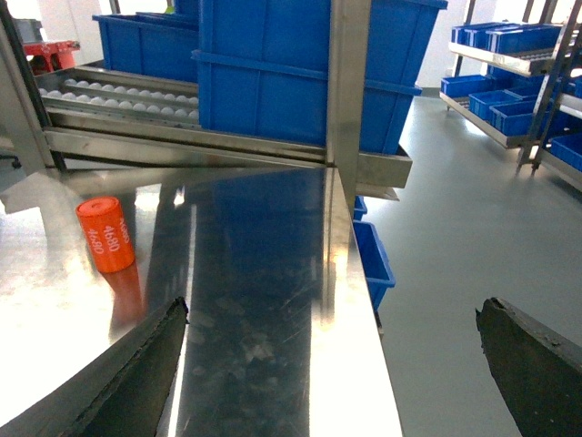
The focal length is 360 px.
the capacitor at [106, 235] forward separation from the jaw tips along the gripper's axis (mm):
279
lateral correction for the capacitor at [106, 235] (mm; use signs: + is right):
-236
